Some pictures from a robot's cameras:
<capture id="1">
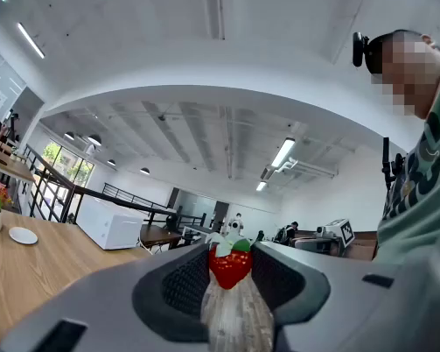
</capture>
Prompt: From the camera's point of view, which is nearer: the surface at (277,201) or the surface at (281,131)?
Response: The surface at (281,131).

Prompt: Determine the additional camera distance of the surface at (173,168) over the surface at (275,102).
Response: 5.42m.

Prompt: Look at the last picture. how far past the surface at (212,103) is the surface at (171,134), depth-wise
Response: 3.70m.

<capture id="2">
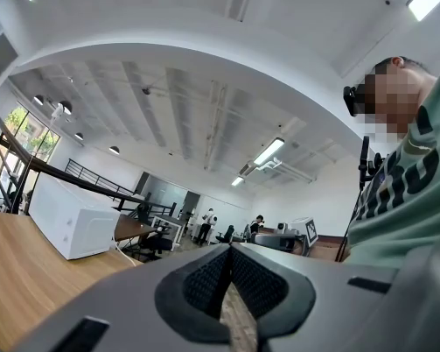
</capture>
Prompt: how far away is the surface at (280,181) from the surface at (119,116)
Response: 6.75m.

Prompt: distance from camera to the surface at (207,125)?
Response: 3.72m.

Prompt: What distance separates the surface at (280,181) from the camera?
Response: 4.45m.

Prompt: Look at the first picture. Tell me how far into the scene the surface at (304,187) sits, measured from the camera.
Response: 4.03m.

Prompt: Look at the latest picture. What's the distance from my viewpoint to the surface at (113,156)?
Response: 5.40m.

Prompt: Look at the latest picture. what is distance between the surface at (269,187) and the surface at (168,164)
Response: 4.49m.

